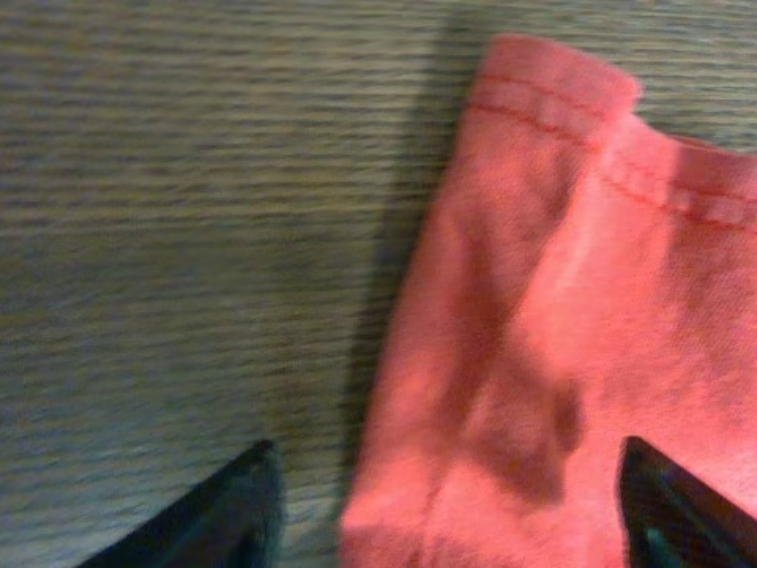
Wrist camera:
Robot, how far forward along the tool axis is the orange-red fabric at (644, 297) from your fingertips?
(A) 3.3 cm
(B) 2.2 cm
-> (A)
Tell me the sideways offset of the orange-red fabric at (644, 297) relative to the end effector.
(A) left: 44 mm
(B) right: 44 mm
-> (B)
